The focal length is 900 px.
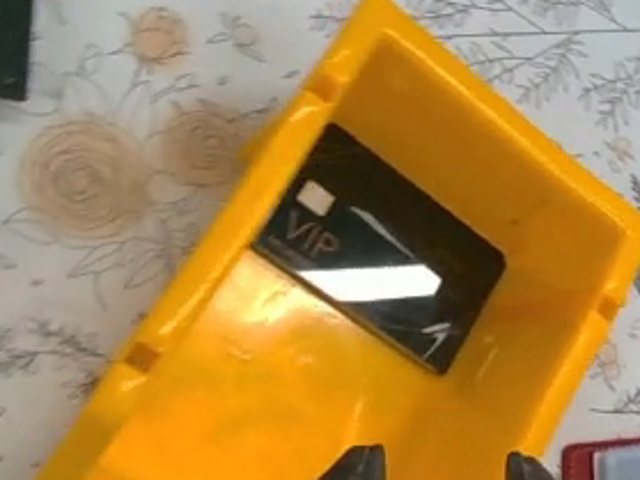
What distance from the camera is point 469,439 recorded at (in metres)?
0.293

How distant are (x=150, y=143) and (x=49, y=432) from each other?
0.101 meters

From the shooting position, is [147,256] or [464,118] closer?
[464,118]

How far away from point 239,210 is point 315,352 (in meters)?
0.095

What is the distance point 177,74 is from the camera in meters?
0.326

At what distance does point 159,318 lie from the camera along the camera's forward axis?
0.764ft

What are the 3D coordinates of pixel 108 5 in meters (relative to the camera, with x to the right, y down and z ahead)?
(-0.068, -0.076, 0.323)

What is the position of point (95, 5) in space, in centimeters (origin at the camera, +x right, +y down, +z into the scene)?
(-7.2, -7.5, 32.1)

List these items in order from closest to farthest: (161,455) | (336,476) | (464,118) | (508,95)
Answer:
(336,476) → (464,118) → (161,455) → (508,95)

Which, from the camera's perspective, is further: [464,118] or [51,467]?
[464,118]

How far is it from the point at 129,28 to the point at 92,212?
0.064 metres

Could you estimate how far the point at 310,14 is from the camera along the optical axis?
34.6 centimetres

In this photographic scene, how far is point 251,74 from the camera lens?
335mm

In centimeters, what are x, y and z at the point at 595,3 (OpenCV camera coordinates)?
(11.9, -10.2, 38.9)

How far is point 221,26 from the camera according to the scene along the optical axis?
0.334m

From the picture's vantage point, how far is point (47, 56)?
31.4 centimetres

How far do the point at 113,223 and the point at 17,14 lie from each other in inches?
2.66

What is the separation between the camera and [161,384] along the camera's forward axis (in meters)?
0.306

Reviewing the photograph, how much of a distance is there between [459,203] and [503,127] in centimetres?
6.2

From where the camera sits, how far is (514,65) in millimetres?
371

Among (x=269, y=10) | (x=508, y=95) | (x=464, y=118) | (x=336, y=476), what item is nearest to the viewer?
(x=336, y=476)

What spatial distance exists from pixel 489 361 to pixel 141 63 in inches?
6.16

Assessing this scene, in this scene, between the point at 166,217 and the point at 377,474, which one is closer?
the point at 377,474
